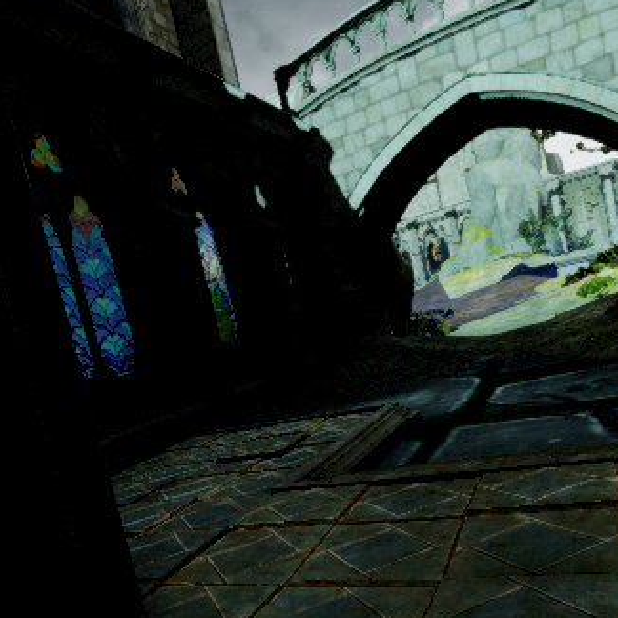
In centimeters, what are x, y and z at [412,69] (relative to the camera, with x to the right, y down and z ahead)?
(229, -525, 1520)

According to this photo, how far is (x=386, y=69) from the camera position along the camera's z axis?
1542 cm

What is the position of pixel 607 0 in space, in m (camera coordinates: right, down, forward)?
(5.83, -5.89, 13.69)

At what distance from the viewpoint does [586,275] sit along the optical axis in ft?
62.9

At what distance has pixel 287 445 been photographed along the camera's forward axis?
6330 millimetres

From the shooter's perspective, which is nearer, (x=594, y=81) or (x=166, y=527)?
(x=166, y=527)

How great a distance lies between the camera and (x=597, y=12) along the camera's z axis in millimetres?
13776

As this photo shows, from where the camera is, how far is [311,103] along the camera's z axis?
16.1 meters

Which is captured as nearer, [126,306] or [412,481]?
[412,481]

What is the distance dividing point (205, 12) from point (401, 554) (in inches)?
660

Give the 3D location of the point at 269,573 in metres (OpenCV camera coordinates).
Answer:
(-0.22, 1.47, 3.17)

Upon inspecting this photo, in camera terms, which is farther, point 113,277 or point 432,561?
point 113,277

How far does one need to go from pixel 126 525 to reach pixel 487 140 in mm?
51297

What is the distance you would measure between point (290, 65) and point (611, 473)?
14.8m

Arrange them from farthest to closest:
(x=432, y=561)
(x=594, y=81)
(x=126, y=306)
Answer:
1. (x=594, y=81)
2. (x=126, y=306)
3. (x=432, y=561)

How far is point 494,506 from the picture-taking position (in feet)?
11.1

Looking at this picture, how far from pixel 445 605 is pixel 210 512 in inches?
103

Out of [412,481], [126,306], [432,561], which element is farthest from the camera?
[126,306]

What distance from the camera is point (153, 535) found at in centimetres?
420

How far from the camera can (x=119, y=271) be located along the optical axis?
30.9ft

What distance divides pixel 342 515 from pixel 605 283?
14.5 m

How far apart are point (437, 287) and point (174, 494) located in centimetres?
4147

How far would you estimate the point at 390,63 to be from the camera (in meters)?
15.4
